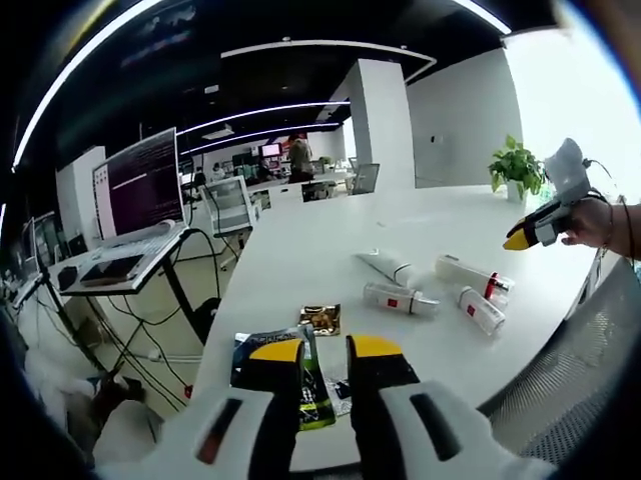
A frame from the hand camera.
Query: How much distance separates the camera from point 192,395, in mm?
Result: Roughly 175 millimeters
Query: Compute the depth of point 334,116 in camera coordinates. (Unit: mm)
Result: Roughly 5392 millimeters
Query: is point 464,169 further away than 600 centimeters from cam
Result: No
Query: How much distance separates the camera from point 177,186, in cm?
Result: Roughly 39 centimeters
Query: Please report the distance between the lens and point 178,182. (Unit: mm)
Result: Roughly 387 millimeters
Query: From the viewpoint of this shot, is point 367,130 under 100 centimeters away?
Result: No
